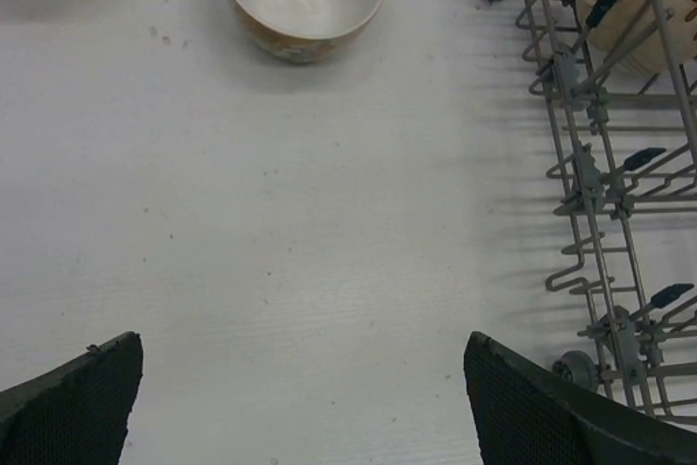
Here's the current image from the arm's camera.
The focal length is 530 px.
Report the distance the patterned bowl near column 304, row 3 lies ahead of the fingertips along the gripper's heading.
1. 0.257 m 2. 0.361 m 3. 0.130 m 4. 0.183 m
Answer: 2
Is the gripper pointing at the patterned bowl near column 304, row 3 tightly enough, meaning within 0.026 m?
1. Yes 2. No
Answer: 2
